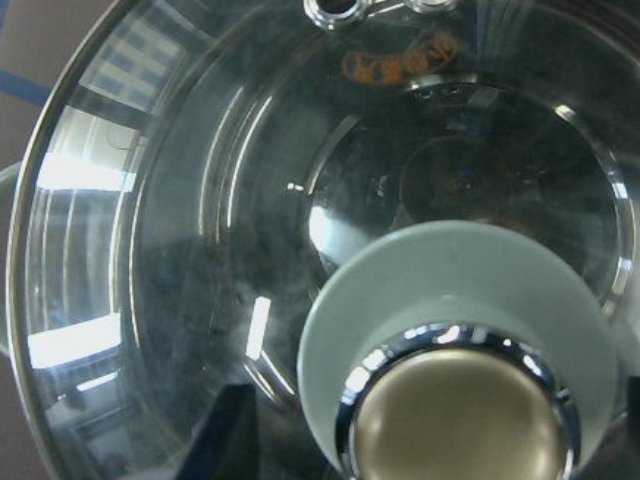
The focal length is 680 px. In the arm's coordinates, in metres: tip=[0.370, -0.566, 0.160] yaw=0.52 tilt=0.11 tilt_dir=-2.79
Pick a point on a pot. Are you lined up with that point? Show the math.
Pot: pixel (498, 106)
Spot straight below the gripper: (437, 401)
Error right in the image: about 0.020 m
Error up in the image: about 0.067 m
Image right, in the arm's axes = (cos(yaw), sin(yaw)) = (cos(0.52), sin(0.52)) = (0.868, 0.497)
Image up, in the arm's axes = (-sin(yaw), cos(yaw)) = (-0.497, 0.868)
Move = error right * image right + error up * image up = 0.020 * (0.868, 0.497) + 0.067 * (-0.497, 0.868) = (-0.016, 0.068) m
Target = tip + move = (0.370, -0.566) + (-0.016, 0.068) = (0.354, -0.498) m
Length of the move = sqrt((-0.016)^2 + 0.068^2) = 0.070 m
Lined up (within 0.02 m)? 0.070 >= 0.02, so no
